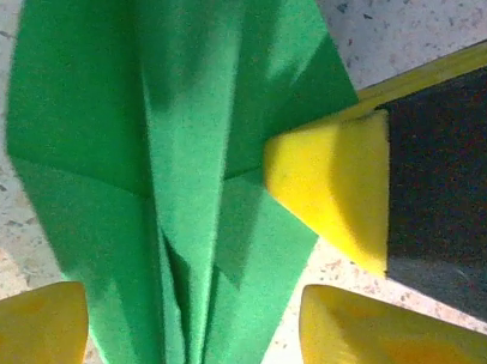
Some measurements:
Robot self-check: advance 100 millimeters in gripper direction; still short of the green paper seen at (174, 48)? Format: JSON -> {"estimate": false}
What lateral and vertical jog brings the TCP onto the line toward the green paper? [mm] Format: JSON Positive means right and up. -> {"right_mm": -5, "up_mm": 41}
